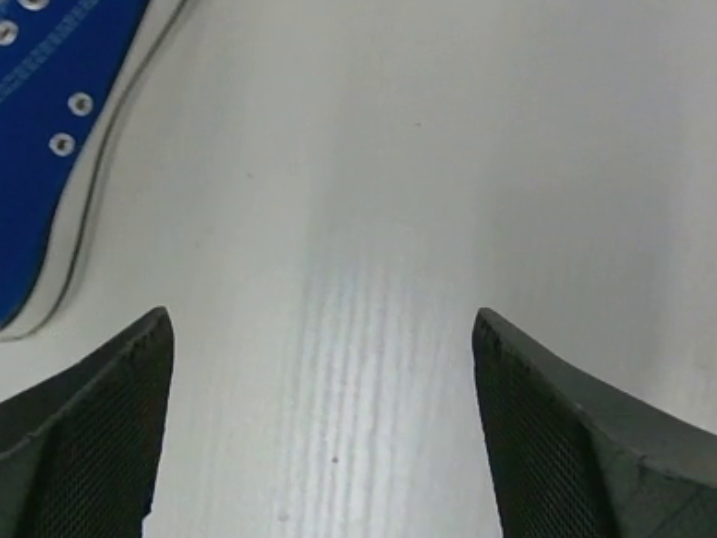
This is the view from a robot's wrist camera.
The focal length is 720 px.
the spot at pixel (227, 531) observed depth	26.2cm.
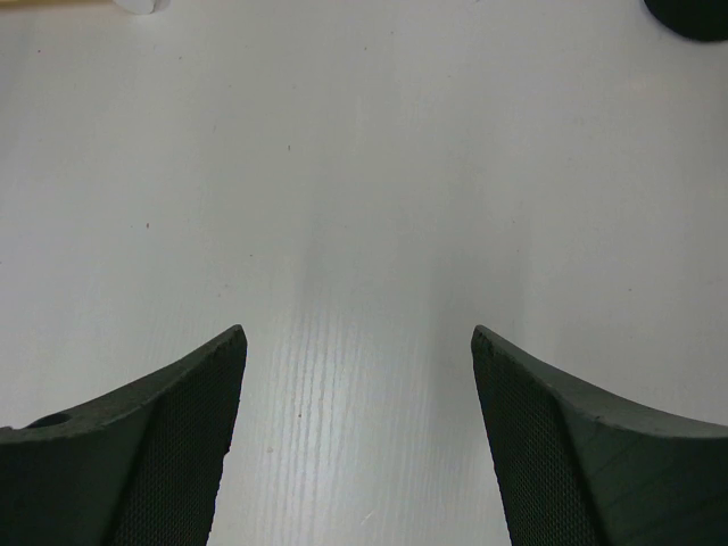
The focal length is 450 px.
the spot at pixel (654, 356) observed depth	23.0cm.
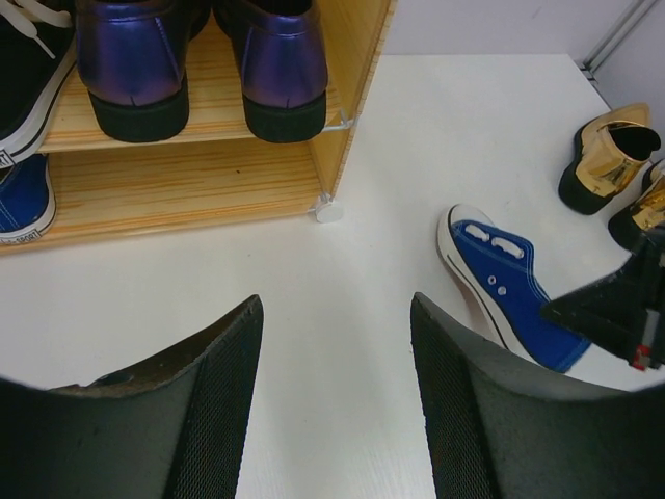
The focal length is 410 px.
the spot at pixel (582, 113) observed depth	73.6cm.
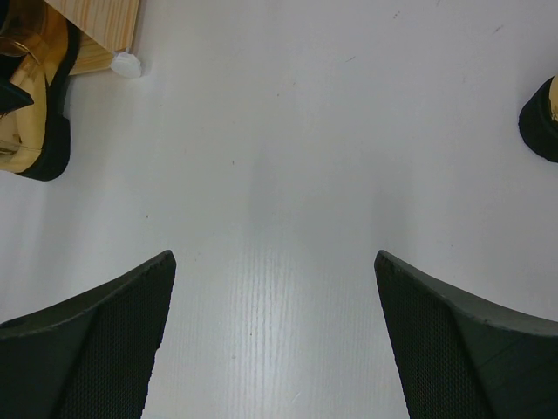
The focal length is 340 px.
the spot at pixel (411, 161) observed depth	31.3cm.
